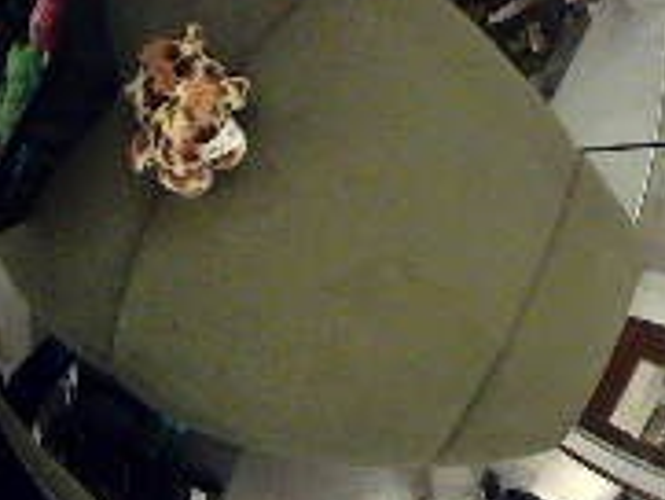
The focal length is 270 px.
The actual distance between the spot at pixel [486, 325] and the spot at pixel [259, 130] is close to 43.9 centimeters.
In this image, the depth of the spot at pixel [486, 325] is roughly 41.2 centimeters.
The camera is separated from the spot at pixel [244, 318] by 34.3 centimeters.
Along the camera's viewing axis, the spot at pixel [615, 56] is 154.4 centimeters out.
